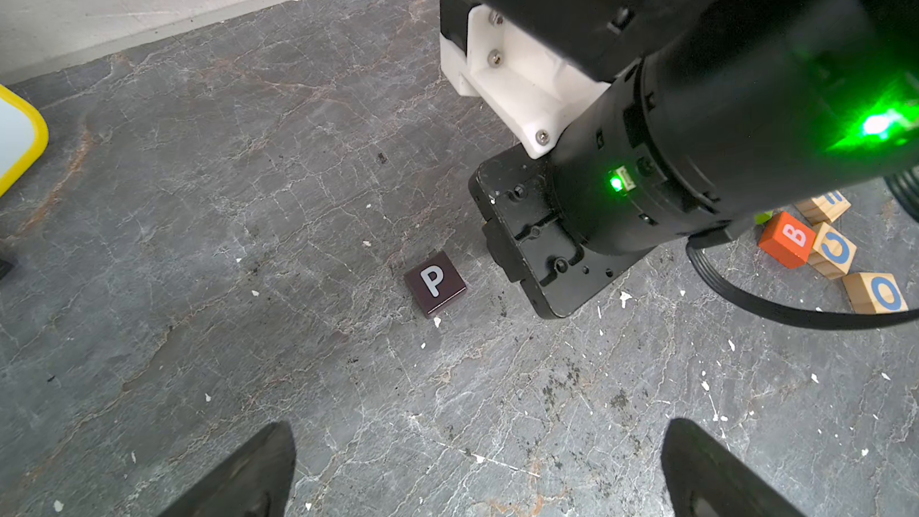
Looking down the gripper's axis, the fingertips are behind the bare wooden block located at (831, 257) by 0.191 metres.
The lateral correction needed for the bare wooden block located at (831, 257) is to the right.
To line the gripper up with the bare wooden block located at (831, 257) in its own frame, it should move 0.271 metres to the right and 0.062 metres down.
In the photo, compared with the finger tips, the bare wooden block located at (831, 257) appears higher.
